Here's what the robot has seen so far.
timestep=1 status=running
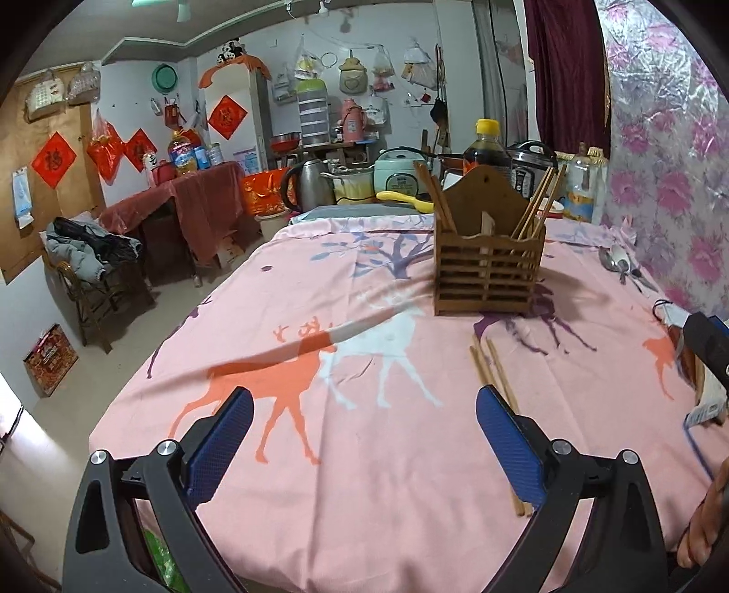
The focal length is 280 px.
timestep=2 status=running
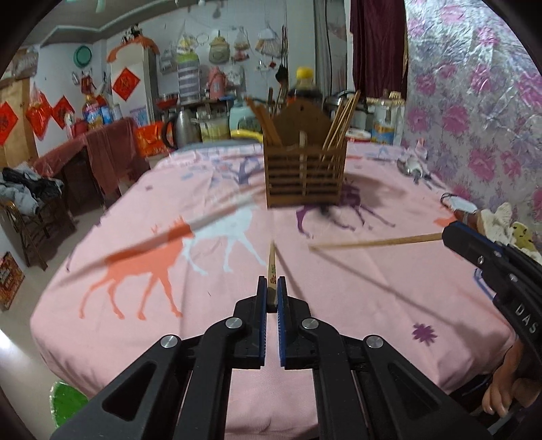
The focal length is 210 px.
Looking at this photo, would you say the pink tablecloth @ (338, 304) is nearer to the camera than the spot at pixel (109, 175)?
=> yes
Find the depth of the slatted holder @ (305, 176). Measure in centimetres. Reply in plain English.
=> The slatted holder @ (305, 176) sits 36.0 cm from the camera.
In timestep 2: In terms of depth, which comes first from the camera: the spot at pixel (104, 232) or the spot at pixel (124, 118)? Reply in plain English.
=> In the depth comparison of the spot at pixel (104, 232) and the spot at pixel (124, 118), the closer one is the spot at pixel (104, 232).
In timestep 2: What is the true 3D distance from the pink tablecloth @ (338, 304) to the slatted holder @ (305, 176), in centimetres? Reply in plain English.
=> Measured point to point, the pink tablecloth @ (338, 304) and the slatted holder @ (305, 176) are 23.1 cm apart.
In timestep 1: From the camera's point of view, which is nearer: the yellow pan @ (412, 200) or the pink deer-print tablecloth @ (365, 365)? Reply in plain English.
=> Measured from the camera, the closer of the yellow pan @ (412, 200) and the pink deer-print tablecloth @ (365, 365) is the pink deer-print tablecloth.
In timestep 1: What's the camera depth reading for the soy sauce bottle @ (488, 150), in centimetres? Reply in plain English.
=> From the look of it, the soy sauce bottle @ (488, 150) is 32.1 cm from the camera.
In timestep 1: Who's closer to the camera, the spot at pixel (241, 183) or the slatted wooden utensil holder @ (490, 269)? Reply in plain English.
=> Of the spot at pixel (241, 183) and the slatted wooden utensil holder @ (490, 269), nearest the camera position is the slatted wooden utensil holder @ (490, 269).
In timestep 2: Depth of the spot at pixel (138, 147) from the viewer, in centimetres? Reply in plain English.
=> The spot at pixel (138, 147) sits 169.5 cm from the camera.
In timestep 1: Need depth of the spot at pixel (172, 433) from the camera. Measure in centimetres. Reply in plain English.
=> The spot at pixel (172, 433) appears at a camera distance of 23.2 cm.
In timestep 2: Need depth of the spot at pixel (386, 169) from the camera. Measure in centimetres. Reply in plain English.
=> In camera coordinates, the spot at pixel (386, 169) has a depth of 55.6 cm.
